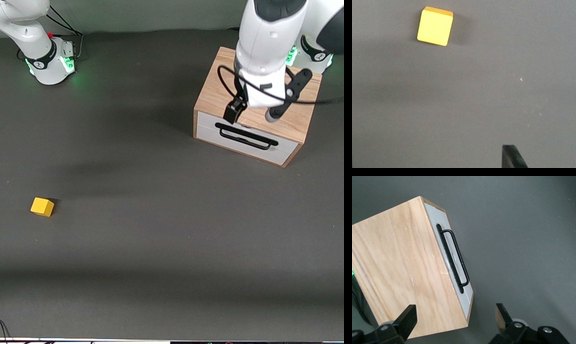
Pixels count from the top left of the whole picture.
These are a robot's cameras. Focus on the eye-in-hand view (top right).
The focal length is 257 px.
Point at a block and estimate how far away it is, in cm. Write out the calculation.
Location: (435, 26)
Edge pixels: (431, 43), (439, 9)
Span in the image = √((439 − 431)² + (43 − 9)²) = 35 px
True span ≈ 5.7 cm
Depth = focal length × true span / span in the image = 257 × 5.7 / 35 = 41.9 cm
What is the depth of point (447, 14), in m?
0.415
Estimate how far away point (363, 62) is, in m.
0.489
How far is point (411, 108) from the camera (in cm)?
51.4
